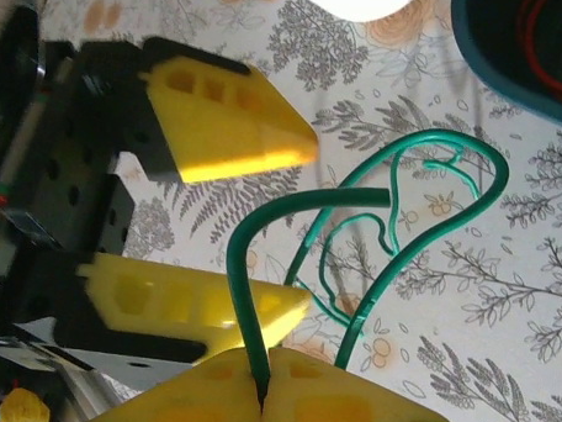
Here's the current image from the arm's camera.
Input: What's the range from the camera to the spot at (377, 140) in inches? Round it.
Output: Roughly 10 inches.
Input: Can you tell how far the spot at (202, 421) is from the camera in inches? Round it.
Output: Roughly 3 inches.
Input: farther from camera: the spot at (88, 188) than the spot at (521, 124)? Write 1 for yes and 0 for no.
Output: 0
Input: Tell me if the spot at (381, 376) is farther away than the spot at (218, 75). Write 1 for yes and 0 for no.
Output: 1
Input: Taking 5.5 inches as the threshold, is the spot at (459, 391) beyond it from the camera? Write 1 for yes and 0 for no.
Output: 1
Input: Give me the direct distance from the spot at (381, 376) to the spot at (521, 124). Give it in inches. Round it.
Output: Roughly 5 inches.
